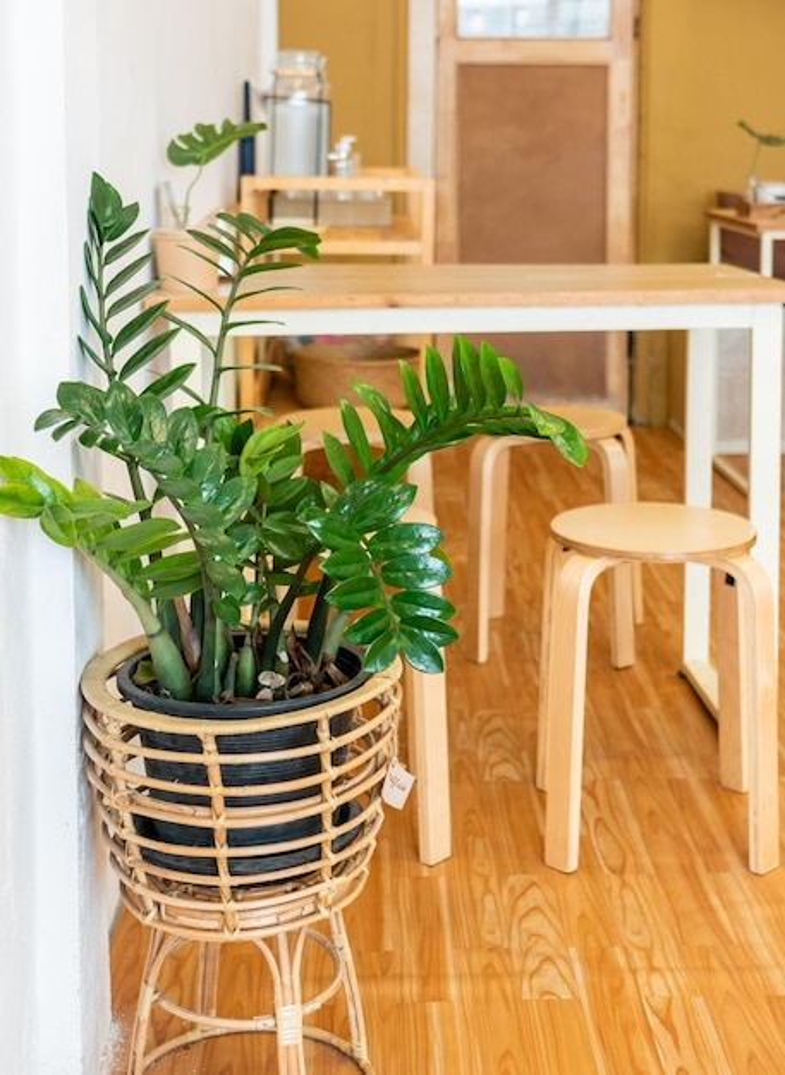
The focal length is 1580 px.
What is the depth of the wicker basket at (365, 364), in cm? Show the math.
Edges: (291, 369), (418, 368)
Actual span ≈ 31.2 cm
Span in pixels = √((418 − 291)² + (369 − 368)²) = 127 px
Distance = focal length × actual span ÷ span in pixels = 1580 × 31.2 ÷ 127 = 388.2 cm
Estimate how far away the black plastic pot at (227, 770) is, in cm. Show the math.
Edges: (116, 676), (367, 677)
Actual span ≈ 24.7 cm
Span in pixels = √((367 − 116)² + (677 − 676)²) = 251 px
Distance = focal length × actual span ÷ span in pixels = 1580 × 24.7 ÷ 251 = 155.5 cm
